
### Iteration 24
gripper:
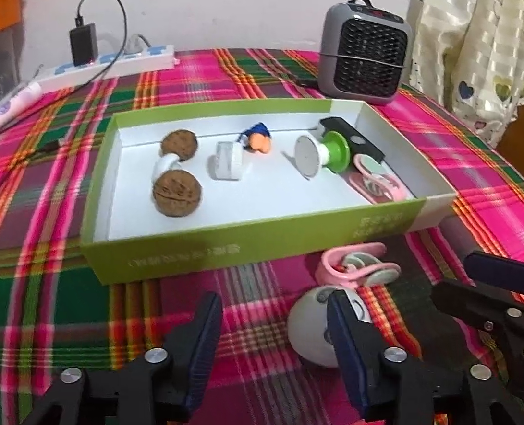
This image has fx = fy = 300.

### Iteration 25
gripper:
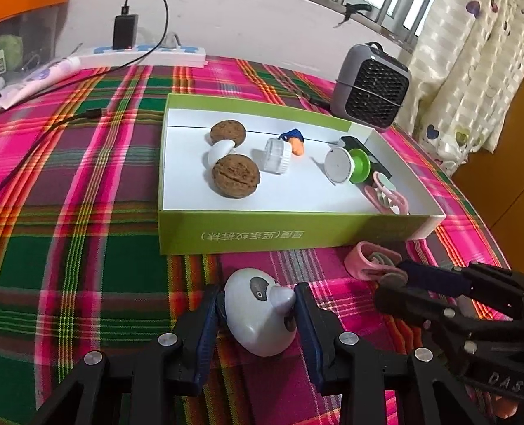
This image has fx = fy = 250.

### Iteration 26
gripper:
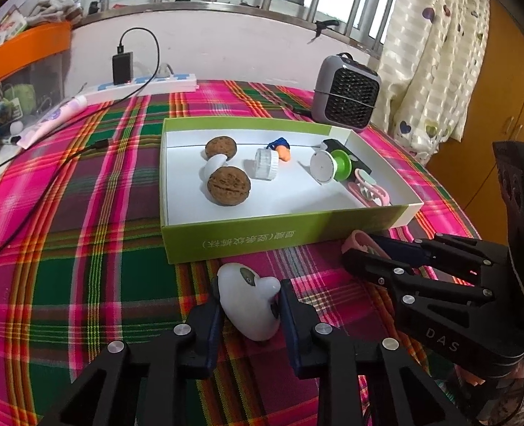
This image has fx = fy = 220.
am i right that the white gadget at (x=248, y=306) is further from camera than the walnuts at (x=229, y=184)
nope

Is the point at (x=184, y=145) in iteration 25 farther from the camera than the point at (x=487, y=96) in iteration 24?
nope

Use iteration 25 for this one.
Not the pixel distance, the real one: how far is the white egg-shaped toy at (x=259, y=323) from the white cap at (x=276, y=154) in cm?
13.2 cm

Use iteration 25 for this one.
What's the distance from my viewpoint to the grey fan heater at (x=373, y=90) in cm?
31.4 cm

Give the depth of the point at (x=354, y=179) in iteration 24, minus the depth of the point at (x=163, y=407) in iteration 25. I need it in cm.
17.8 cm

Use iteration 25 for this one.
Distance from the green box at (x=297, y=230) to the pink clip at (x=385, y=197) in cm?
12.3 cm

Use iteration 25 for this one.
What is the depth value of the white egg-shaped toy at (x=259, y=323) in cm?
9.8 cm

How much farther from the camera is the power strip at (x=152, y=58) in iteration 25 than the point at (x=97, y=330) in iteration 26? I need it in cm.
25.2 cm

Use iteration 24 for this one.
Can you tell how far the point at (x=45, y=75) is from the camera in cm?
35.0 cm

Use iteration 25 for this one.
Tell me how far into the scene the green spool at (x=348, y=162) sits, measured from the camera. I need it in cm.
20.5 cm

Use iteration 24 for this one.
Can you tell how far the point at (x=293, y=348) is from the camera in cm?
13.2 cm

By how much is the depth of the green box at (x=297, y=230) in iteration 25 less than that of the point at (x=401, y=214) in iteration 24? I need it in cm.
3.1 cm

